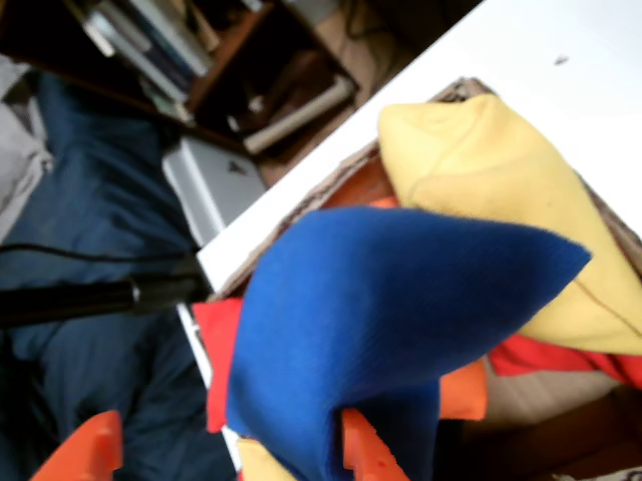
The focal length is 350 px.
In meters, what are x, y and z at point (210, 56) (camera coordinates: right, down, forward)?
(-0.184, -0.319, 0.590)

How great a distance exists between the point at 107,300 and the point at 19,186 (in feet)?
1.689

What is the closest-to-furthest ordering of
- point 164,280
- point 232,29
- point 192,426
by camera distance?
point 164,280
point 192,426
point 232,29

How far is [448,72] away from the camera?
0.693 ft

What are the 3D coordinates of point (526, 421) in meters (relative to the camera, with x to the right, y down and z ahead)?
(0.105, 0.090, 0.177)

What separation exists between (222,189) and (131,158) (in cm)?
16.7

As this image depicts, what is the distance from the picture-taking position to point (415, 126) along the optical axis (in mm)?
135

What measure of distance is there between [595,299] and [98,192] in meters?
0.616

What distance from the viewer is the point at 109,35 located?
514 mm

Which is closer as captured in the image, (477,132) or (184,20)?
(477,132)

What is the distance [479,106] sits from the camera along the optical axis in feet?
0.413

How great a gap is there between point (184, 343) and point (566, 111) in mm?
416

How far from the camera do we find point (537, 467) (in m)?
0.140

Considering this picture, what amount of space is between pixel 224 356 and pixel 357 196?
119mm

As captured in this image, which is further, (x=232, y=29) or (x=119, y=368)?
(x=232, y=29)

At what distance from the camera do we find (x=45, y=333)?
1.521 feet

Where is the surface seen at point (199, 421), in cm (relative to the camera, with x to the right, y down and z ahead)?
(-13.8, 20.3, 40.4)

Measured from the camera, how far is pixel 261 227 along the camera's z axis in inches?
10.89

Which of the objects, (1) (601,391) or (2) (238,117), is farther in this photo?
(2) (238,117)

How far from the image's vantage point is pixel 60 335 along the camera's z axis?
44.3cm

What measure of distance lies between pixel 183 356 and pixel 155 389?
0.048m

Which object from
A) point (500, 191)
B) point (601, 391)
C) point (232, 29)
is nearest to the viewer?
point (500, 191)

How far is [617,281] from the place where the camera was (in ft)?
0.351
